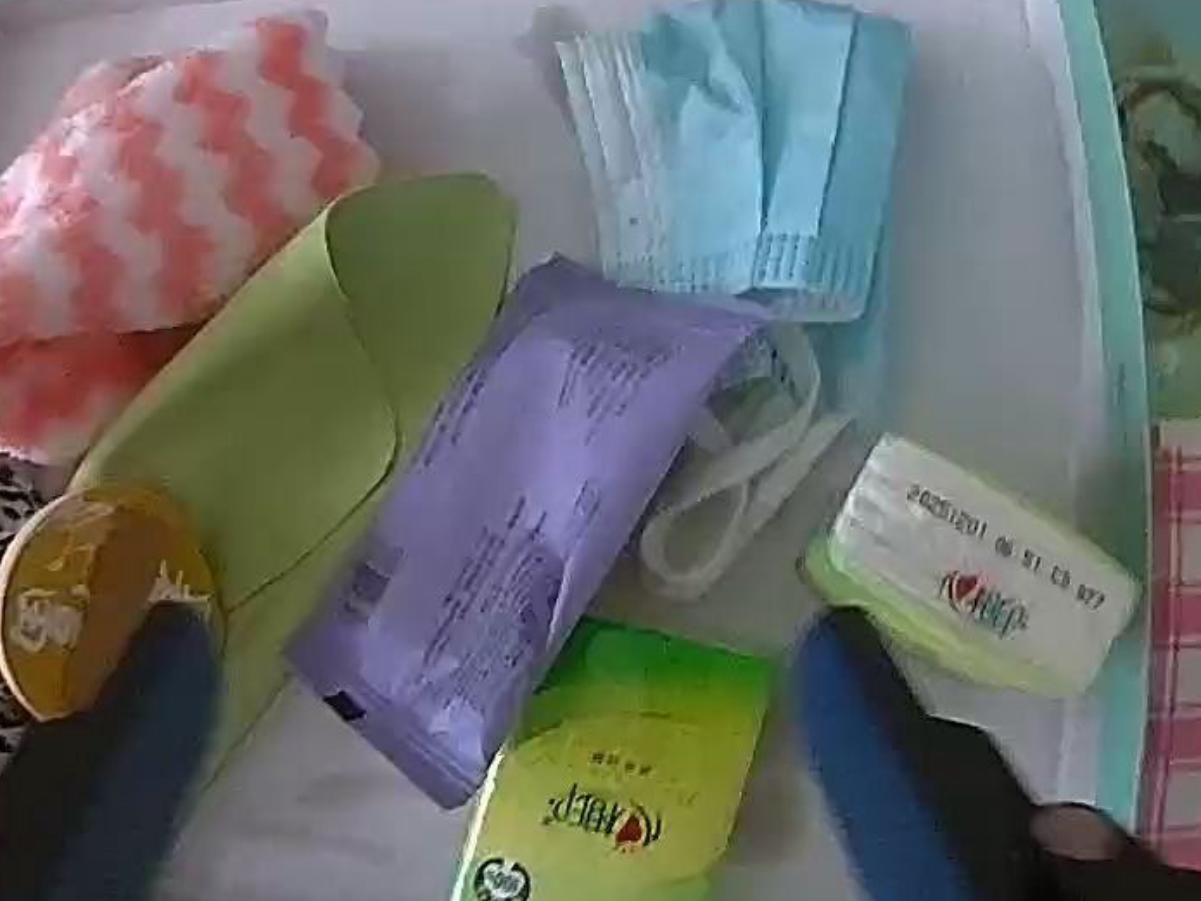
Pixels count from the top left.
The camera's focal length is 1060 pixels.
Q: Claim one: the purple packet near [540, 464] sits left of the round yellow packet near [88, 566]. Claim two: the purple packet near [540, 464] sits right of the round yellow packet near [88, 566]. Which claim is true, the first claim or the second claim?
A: the second claim
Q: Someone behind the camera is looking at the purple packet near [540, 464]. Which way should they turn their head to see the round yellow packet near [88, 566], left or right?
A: left
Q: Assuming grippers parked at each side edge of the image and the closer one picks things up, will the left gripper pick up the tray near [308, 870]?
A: yes
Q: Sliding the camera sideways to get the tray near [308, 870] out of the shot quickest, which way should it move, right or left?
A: right
